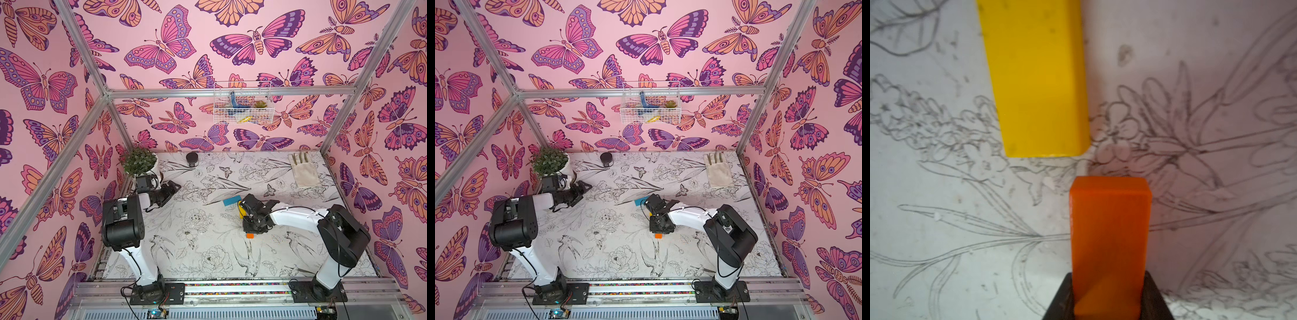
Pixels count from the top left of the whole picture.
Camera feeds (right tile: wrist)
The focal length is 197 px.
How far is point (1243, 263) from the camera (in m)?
0.09
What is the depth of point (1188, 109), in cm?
7.4
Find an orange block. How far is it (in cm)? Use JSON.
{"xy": [1109, 231], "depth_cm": 7.3}
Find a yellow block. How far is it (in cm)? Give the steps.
Location: (1037, 79)
Edges: (991, 80), (1085, 74)
Size in the image = √((1085 − 991)² + (80 − 74)²) = 94 px
Real size ≈ 3.5 cm
Distance = focal length × real size / size in the image = 197 × 3.5 / 94 = 7.3 cm
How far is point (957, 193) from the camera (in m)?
0.10
